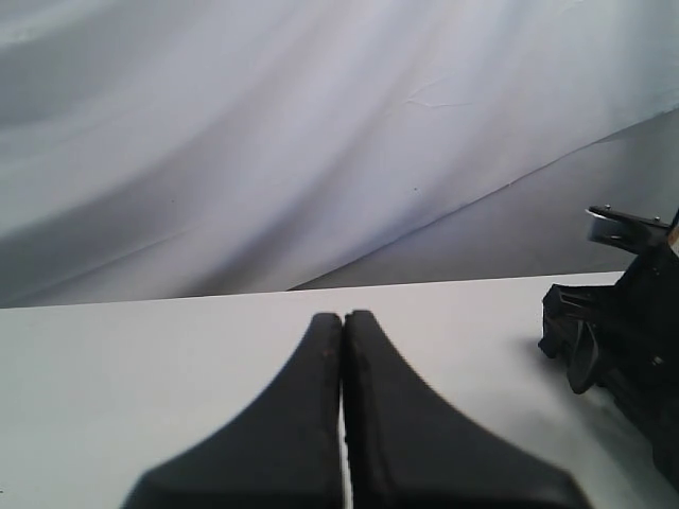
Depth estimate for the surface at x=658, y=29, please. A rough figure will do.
That's 91cm.
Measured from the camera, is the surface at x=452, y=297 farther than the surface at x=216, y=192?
No
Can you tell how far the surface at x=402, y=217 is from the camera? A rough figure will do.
Roughly 98cm from the viewpoint.
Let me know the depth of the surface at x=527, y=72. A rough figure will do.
92cm.
